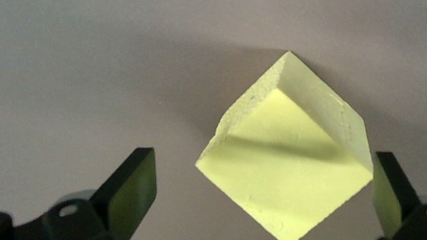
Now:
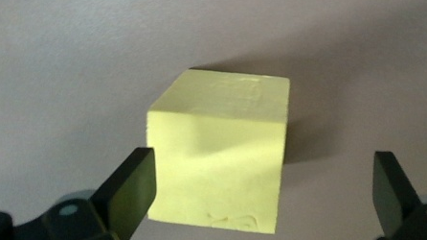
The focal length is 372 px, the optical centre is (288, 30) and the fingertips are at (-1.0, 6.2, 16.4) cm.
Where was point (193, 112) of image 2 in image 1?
[308, 114]
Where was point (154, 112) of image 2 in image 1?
[279, 91]
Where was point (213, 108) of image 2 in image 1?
[320, 119]
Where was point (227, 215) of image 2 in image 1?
[263, 208]
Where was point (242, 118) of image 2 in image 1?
[344, 148]
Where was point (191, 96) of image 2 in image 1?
[300, 90]
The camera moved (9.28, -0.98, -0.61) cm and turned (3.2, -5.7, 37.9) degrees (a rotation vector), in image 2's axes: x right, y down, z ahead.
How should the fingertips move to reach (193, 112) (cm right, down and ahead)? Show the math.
In image 1: (308, 114)
Lens distortion: small
Without the rotation = (308, 114) rotated by (-3.2, 5.7, -37.9) degrees = (399, 93)
Parallax in x = 399 − 193 = 206 px
Pixels from centre = 399 − 288 = 111 px
Depth = (focal length × move right − pixels from centre × move ahead) / parallax = (372 × 9.28 − 111 × (-0.61)) / 206 = (3452.16 − (-67.71)) / 206 = 3519.87 / 206 = 17.1 cm
Right of the camera = (x − centre x) × depth / focal length = (193 − 288) × 17.1 / 372 = -4.4 cm
Down from the camera = (y − centre y) × depth / focal length = (112 − 30) × 17.1 / 372 = 3.8 cm
Offset = (right, down, depth) − fingertips = (-4.4, 3.8, 17.1) − (-1.0, 6.2, 16.4) = (-3.4, -2.4, 0.7) cm
Between the fingers? no
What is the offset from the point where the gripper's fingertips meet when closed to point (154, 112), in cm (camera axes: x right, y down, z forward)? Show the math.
In image 1: (279, 91)
Lens distortion: small
Without the rotation = (279, 91) rotated by (-3.2, 5.7, -37.9) degrees = (360, 92)
Parallax in x = 360 − 154 = 206 px
Pixels from centre = 360 − 288 = 72 px
Depth = (focal length × move right − pixels from centre × move ahead) / parallax = (372 × 9.28 − 72 × (-0.61)) / 206 = (3452.16 − (-43.92)) / 206 = 3496.08 / 206 = 17.0 cm
Right of the camera = (x − centre x) × depth / focal length = (154 − 288) × 17.0 / 372 = -6.1 cm
Down from the camera = (y − centre y) × depth / focal length = (112 − 30) × 17.0 / 372 = 3.7 cm
Offset = (right, down, depth) − fingertips = (-6.1, 3.7, 17.0) − (-1.0, 6.2, 16.4) = (-5.1, -2.5, 0.6) cm
Between the fingers? no
